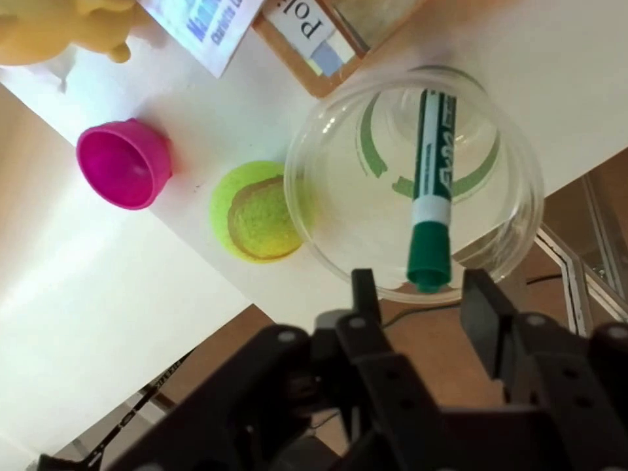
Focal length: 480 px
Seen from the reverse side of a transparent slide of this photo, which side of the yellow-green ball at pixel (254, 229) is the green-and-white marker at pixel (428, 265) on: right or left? left
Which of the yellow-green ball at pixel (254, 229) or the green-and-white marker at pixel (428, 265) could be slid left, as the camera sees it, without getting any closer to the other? the yellow-green ball
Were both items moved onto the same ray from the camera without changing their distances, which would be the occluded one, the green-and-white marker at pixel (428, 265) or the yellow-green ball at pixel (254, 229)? the yellow-green ball
